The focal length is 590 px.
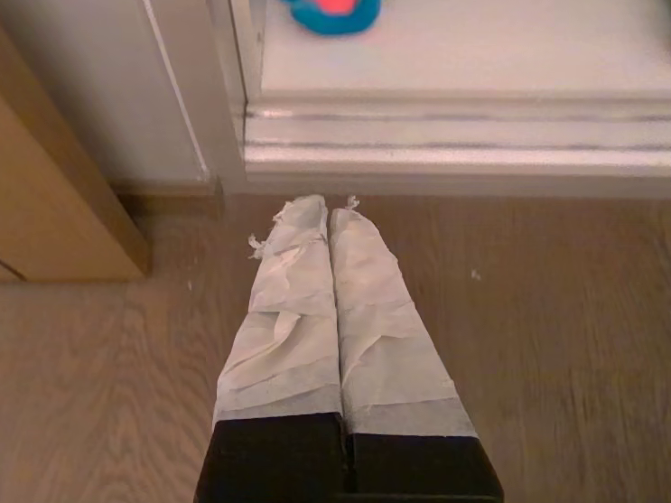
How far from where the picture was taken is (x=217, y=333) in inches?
27.41

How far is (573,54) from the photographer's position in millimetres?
766

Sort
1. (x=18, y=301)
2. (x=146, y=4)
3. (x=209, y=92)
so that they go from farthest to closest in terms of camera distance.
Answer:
(x=18, y=301) > (x=209, y=92) > (x=146, y=4)

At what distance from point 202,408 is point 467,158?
428 mm

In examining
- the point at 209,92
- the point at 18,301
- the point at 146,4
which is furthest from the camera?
the point at 18,301

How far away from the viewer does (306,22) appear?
720 mm

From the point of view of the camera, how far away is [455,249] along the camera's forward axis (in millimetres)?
750

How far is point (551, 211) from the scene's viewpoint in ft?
2.54

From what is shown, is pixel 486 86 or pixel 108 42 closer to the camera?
pixel 108 42

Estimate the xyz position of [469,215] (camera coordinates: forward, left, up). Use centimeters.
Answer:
(76.8, -16.6, 4.6)

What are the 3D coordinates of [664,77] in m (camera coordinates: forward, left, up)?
(0.760, -0.396, 0.213)

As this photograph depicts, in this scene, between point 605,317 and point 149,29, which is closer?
point 149,29

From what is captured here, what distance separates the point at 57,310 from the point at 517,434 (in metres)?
0.56

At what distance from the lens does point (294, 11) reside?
0.71 m

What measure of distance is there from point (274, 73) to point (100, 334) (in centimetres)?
39.1

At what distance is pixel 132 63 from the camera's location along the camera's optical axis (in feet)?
1.64

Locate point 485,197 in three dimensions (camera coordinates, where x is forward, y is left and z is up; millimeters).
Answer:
(777, -188, 69)

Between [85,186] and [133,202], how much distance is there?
0.734 feet

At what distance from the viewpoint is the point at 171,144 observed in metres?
0.63

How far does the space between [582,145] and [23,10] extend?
617 mm

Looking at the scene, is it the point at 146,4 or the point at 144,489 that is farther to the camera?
the point at 144,489

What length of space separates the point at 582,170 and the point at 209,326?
1.585 feet

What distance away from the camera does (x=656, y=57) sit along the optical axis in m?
0.77
